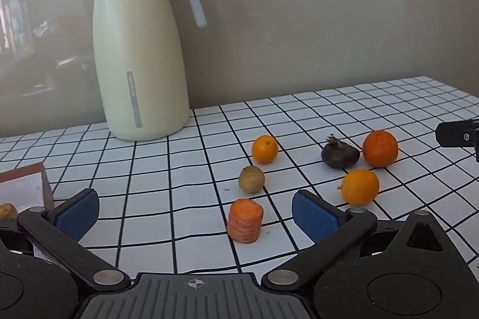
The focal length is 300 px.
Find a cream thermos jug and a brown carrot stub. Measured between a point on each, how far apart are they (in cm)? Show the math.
Cream thermos jug: at (135, 35), depth ≈ 38.1 cm
Brown carrot stub: at (243, 223), depth ≈ 22.1 cm
Offset in the image plane ≈ 22.8 cm
Depth offset = 38.1 − 22.1 = 16.0 cm
Distance = √(offset in the image plane² + depth offset²) = √(22.8² + 16.0²) = 27.9 cm
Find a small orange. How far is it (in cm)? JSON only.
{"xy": [380, 149], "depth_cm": 27.5}
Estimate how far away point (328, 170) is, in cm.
30.3
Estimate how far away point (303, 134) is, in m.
0.395
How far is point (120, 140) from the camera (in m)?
0.447
